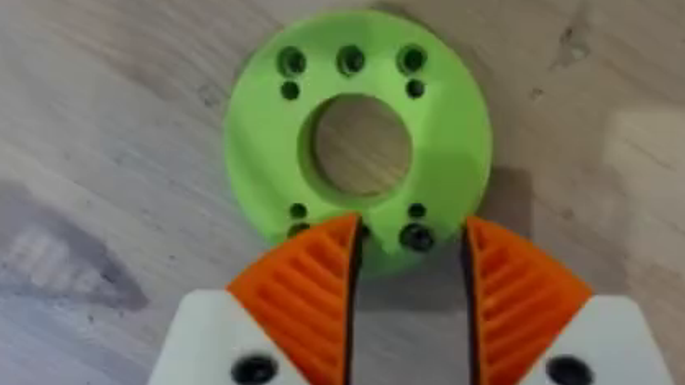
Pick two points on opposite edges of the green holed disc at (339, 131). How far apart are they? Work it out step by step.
Actual span ~ 8.7 cm
Opposite edges: (231, 95), (488, 180)
Span in the image = sqrt((488 - 231)**2 + (180 - 95)**2) = 271 px
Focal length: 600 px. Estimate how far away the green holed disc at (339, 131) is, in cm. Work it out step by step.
Depth = focal length * actual span / span in the image = 600 * 8.7 / 271 = 19.3 cm
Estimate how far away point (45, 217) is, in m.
0.229
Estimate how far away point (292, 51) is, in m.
0.190
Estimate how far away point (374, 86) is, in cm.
18.9
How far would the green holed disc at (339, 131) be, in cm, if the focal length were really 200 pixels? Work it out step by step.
Depth = focal length * actual span / span in the image = 200 * 8.7 / 271 = 6.4 cm
